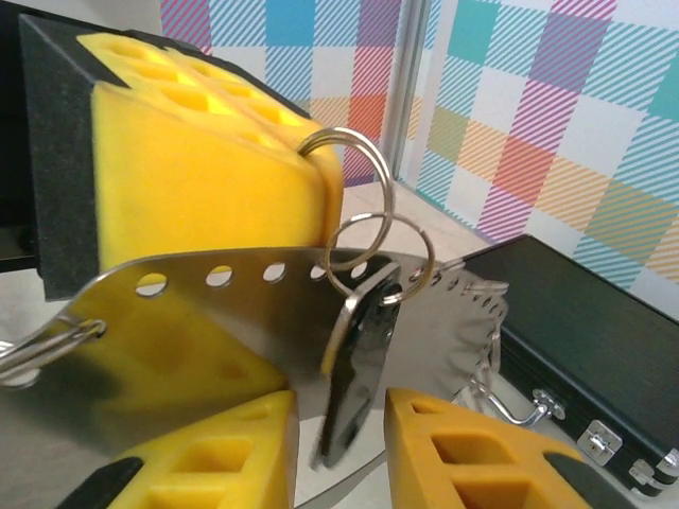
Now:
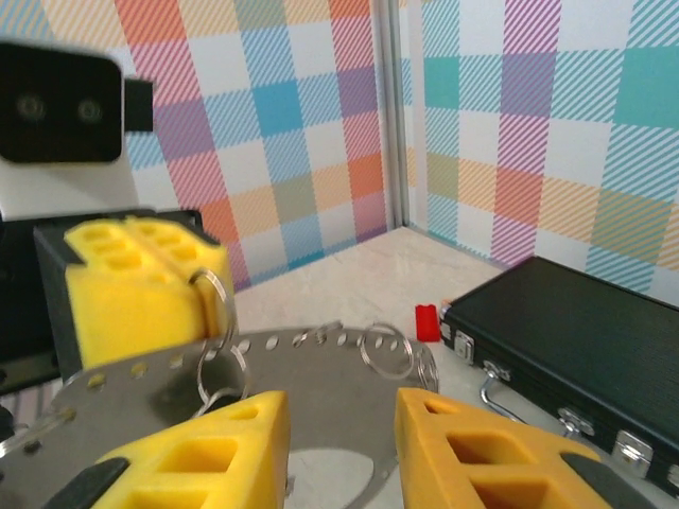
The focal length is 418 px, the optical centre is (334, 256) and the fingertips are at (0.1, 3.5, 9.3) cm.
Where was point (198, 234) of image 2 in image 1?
[272, 96]
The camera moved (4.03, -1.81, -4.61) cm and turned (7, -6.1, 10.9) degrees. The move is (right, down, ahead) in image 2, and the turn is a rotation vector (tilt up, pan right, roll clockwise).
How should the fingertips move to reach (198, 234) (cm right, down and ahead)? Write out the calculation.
Match in image 1: (272, 96)
Lens distortion: small
Without the rotation = (272, 96) rotated by (-7, 6.1, -10.9) degrees = (295, 163)
Disparity in x = 295 − 198 = 97 px
Pixels from centre = 295 − 334 = -39 px
Depth = (focal length × move right − pixels from centre × move ahead) / disparity = (418 × 4.03 − (-39) × (-4.61)) / 97 = (1684.54 − 179.79) / 97 = 1504.75 / 97 = 15.5 cm
Right of the camera = (x − centre x) × depth / focal length = (198 − 334) × 15.5 / 418 = -5.0 cm
Down from the camera = (y − centre y) × depth / focal length = (234 − 256) × 15.5 / 418 = -0.8 cm
Offset = (right, down, depth) − fingertips = (-5.0, -0.8, 15.5) − (0.1, 3.5, 9.3) = (-5.1, -4.3, 6.2) cm
Between the fingers? no
